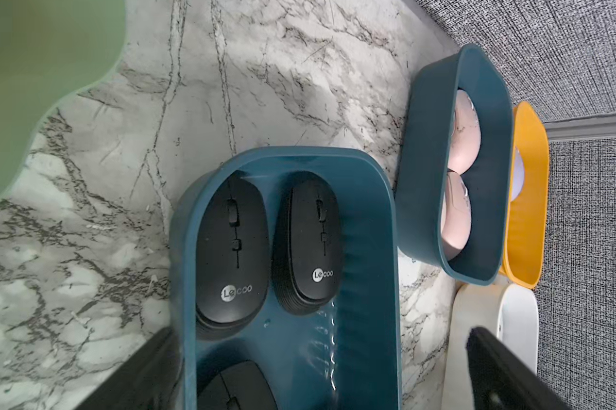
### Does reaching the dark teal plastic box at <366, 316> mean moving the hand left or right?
Right.

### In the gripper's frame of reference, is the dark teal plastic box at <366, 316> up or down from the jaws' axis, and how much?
13.6 centimetres down.

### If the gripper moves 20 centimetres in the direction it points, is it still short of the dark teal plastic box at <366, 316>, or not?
No.

